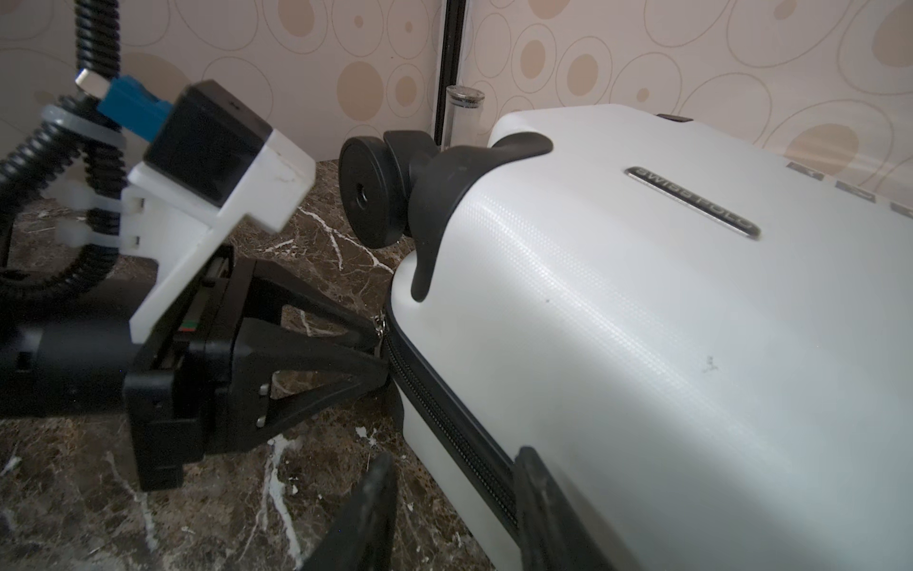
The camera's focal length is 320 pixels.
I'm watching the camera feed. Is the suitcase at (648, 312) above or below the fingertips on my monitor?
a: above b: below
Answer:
a
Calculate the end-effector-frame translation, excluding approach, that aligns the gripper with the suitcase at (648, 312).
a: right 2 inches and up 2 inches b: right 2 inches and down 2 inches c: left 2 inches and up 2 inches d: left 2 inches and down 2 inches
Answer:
a
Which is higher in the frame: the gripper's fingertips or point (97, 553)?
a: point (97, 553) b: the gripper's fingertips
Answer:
b
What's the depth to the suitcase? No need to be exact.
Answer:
4 inches
